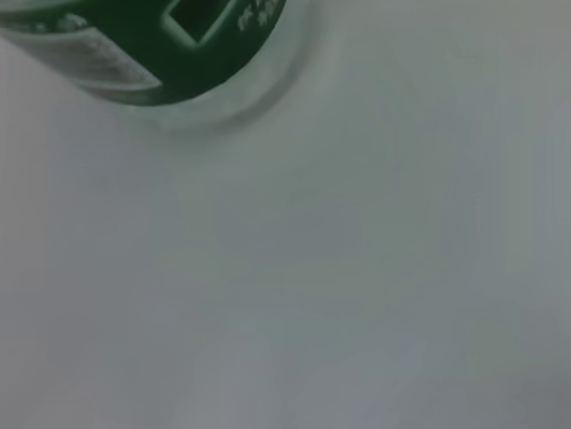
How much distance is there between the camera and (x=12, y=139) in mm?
246

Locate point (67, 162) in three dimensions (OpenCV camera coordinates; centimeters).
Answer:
(-5.1, -1.2, 24.1)

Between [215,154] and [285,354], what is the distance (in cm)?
4.9

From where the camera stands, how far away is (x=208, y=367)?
22.4 centimetres

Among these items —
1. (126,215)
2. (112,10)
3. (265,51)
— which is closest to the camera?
(112,10)

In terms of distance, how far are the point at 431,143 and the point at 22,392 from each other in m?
0.11

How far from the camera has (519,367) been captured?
20.8cm

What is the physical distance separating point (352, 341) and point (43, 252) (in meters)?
0.08

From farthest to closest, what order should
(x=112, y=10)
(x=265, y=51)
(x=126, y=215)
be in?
(x=126, y=215) → (x=265, y=51) → (x=112, y=10)

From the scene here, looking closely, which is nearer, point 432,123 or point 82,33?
point 82,33

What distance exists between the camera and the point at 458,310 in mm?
213

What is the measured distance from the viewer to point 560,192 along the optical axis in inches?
8.36

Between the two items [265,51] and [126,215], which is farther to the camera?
[126,215]

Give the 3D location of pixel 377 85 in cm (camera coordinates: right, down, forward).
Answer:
(2.1, -3.0, 22.6)

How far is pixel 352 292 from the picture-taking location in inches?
8.64

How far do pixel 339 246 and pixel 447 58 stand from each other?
5.0cm

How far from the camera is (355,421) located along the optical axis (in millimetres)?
214

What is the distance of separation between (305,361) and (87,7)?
9.5 cm

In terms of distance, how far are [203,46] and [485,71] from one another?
0.227 ft

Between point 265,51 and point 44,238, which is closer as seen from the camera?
point 265,51

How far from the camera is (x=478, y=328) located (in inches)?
8.33

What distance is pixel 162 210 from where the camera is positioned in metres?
0.23

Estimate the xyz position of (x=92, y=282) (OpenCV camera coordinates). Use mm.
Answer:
(-44, 16, 234)
